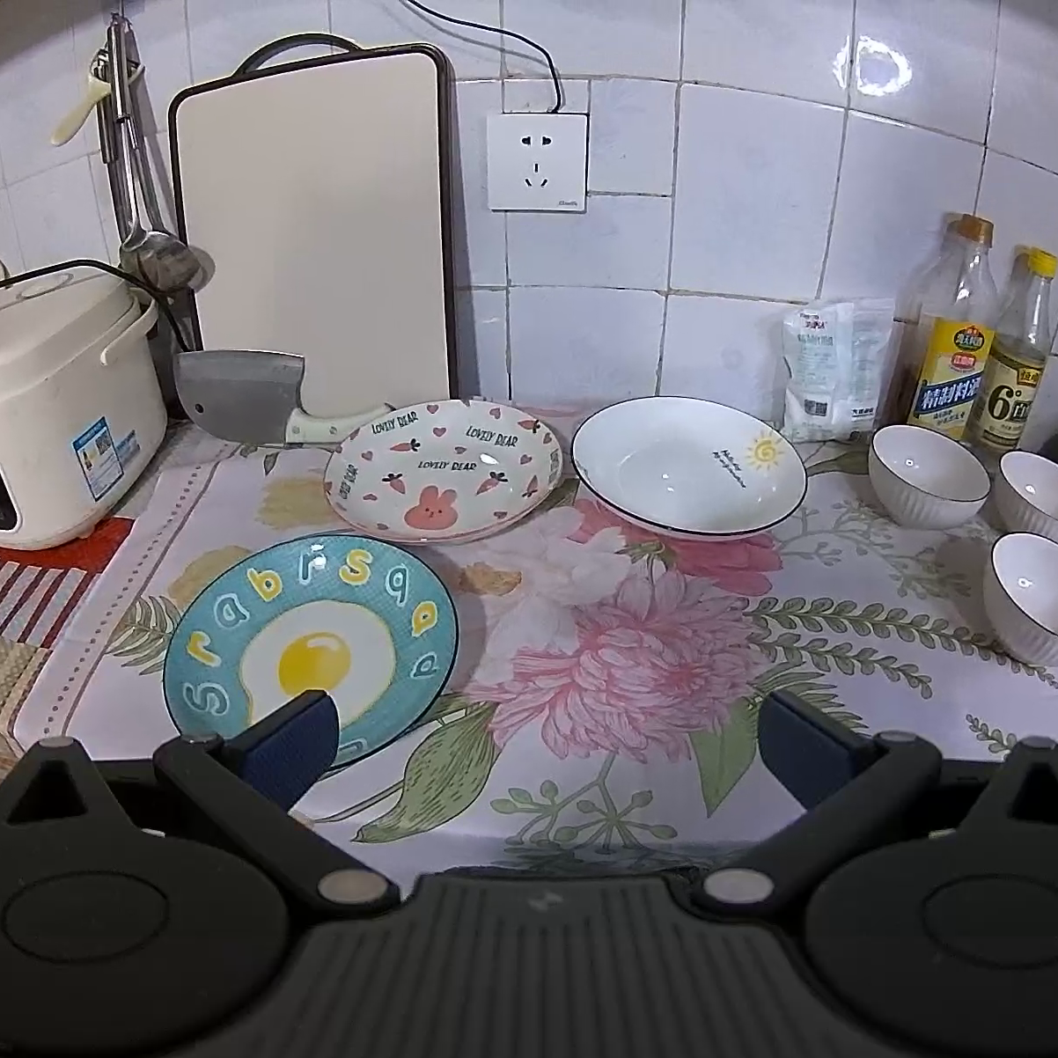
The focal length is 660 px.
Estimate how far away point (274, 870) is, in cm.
6.3
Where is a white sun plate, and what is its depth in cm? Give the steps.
Location: (687, 466)
Edge pixels: (573, 441), (807, 492)
Apparent size = sqrt((807 - 573)^2 + (492 - 441)^2) = 239 px
True size ≈ 21.2 cm
Depth = focal length * true size / apparent size = 660 * 21.2 / 239 = 58.5 cm
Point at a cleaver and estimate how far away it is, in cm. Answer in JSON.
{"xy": [242, 406], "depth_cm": 62.2}
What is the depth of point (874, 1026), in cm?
3.9
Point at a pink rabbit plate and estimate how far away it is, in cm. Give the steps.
Location: (443, 480)
Edge pixels: (325, 486), (564, 457)
Apparent size = sqrt((564 - 325)^2 + (486 - 457)^2) = 241 px
True size ≈ 20.5 cm
Depth = focal length * true size / apparent size = 660 * 20.5 / 241 = 56.1 cm
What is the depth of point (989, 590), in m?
0.410
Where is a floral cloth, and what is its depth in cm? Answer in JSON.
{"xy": [533, 792], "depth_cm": 36.0}
